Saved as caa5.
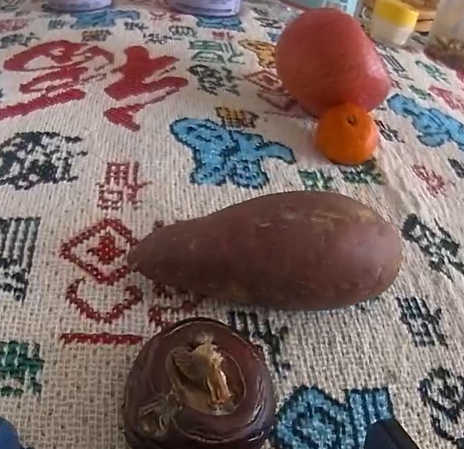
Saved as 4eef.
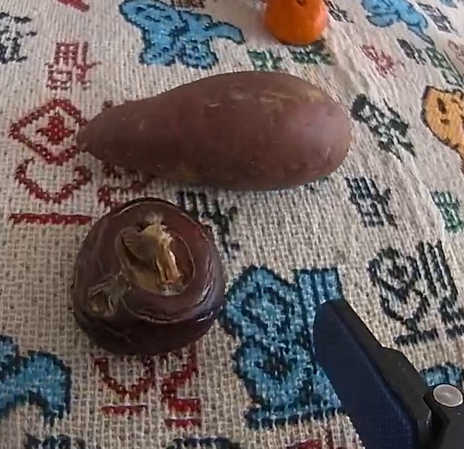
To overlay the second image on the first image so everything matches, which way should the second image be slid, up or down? down
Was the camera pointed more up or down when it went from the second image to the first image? up
